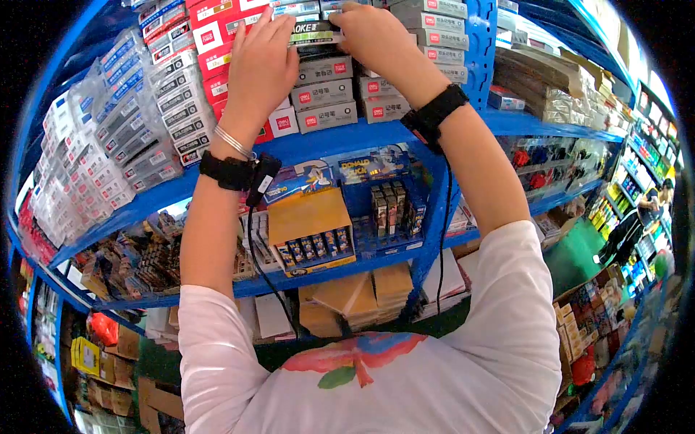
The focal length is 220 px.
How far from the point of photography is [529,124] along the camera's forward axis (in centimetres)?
42.0

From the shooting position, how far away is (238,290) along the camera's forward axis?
25.71 inches

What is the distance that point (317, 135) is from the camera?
0.328m

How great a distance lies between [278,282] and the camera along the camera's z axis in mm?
656

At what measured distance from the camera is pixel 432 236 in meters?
0.688

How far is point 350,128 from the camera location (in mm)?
328

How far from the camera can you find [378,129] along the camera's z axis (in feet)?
1.120

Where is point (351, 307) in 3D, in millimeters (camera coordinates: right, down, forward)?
(-5, 349, 901)

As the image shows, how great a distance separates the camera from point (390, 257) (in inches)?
26.57

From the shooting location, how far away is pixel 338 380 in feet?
0.750

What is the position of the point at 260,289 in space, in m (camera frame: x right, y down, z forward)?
(-0.299, 0.210, 0.666)
